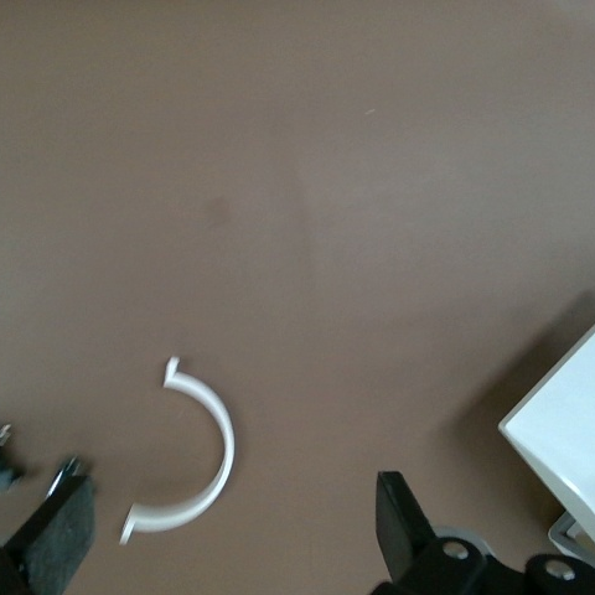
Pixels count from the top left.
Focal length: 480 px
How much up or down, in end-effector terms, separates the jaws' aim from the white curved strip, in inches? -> down 7.8
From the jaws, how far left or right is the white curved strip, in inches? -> left 4.6
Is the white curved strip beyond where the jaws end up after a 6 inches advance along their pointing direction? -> yes
